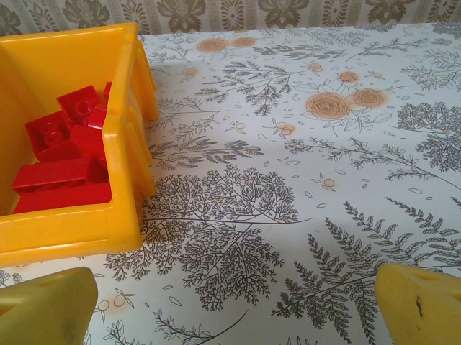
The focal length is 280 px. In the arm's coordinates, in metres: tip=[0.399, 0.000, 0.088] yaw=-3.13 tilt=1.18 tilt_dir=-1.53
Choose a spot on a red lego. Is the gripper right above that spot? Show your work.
Red lego: at (77, 103)
Spot straight below the gripper: (245, 333)
Gap right in the picture ≈ -0.136 m
Gap up in the picture ≈ 0.173 m
Picture right, in the arm's axes = (cos(yaw), sin(yaw)) = (cos(-3.13), sin(-3.13)) = (-1.000, -0.012)
Picture up, in the arm's axes = (-sin(yaw), cos(yaw)) = (0.012, -1.000)
Move = gap right × picture right + gap up × picture up = -0.136 × (-1.000, -0.012) + 0.173 × (0.012, -1.000) = (0.138, -0.171) m
New position = tip + move = (0.399, 0.000) + (0.138, -0.171) = (0.537, -0.171) m
Length of the move = √(0.138² + (-0.171)²) = 0.220 m
Lined up (within 0.02 m)? 0.220 ≥ 0.02, so no
